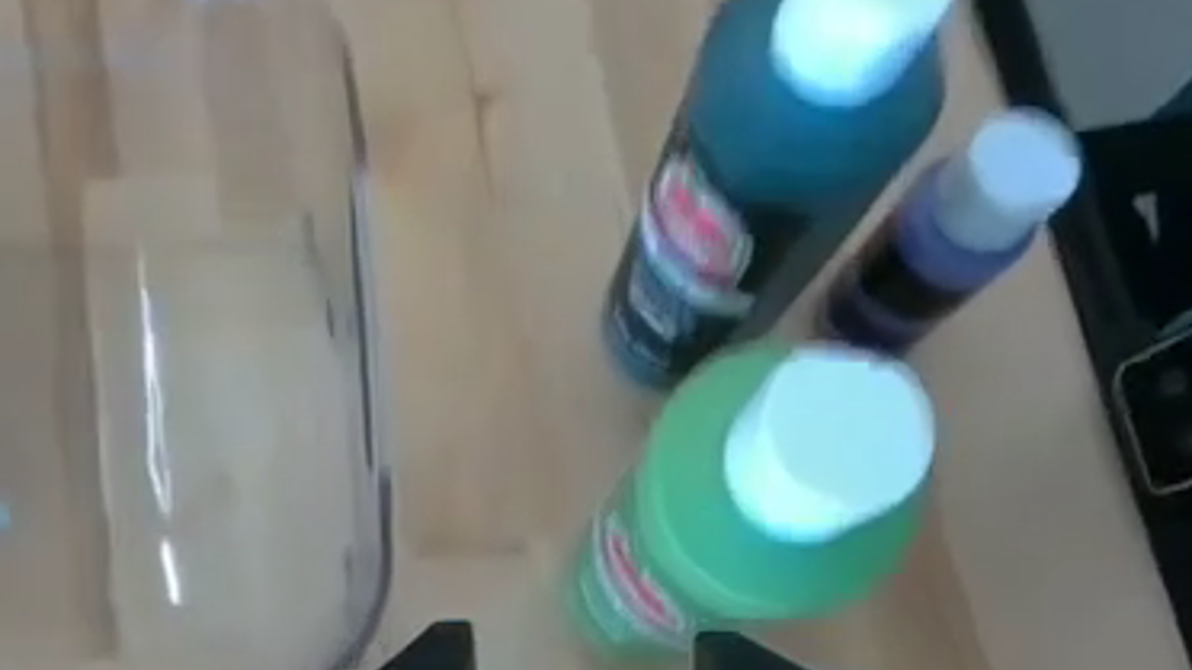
The white cap near (828, 440) is approximately three centimetres in width.
Weighing the dark teal bottle near (809, 113) against the white cap near (828, 440) for camera distance, the nearer is the white cap.
distance from the dark teal bottle near (809, 113) to the green paint bottle near (757, 520) is roughly eight centimetres
